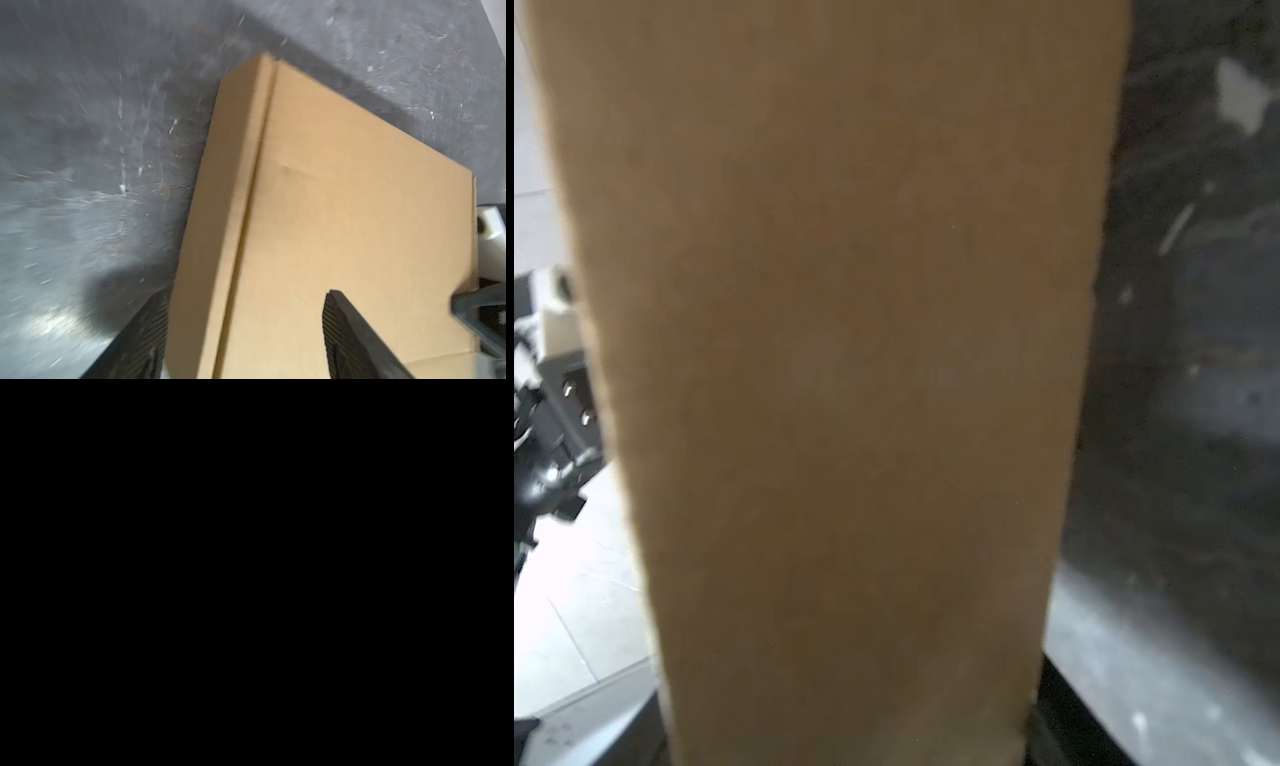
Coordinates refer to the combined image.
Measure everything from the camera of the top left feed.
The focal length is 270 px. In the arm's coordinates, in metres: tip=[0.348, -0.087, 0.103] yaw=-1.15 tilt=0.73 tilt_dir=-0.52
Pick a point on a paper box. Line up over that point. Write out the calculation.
Paper box: pixel (340, 198)
Where the gripper would land: (163, 238)
Offset right in the picture: about 0.088 m
Offset up in the picture: about 0.023 m
Picture right, in the arm's axes = (cos(yaw), sin(yaw)) = (cos(-1.15), sin(-1.15)) = (0.408, -0.913)
Picture up, in the arm's axes = (-sin(yaw), cos(yaw)) = (0.913, 0.408)
Move = offset right * picture right + offset up * picture up = 0.088 * (0.408, -0.913) + 0.023 * (0.913, 0.408) = (0.057, -0.071) m
Goal = tip + move = (0.348, -0.087) + (0.057, -0.071) = (0.405, -0.158) m
Length of the move = sqrt(0.057^2 + (-0.071)^2) = 0.091 m
Lined up before the move (within 0.02 m)? 0.091 >= 0.02, so no
